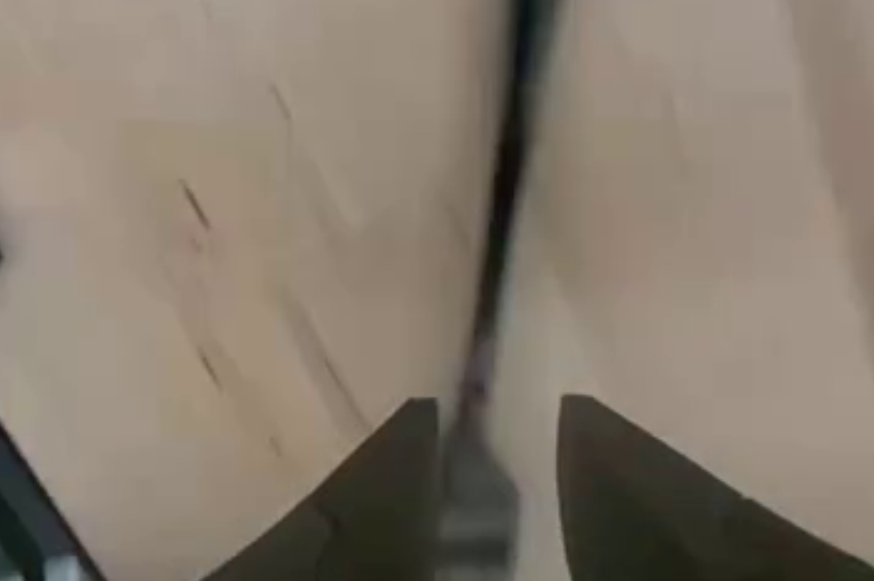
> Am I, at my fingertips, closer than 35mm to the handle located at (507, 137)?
nope
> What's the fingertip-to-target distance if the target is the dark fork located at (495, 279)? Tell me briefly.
The gap between the jaw tips and the dark fork located at (495, 279) is about 32mm.
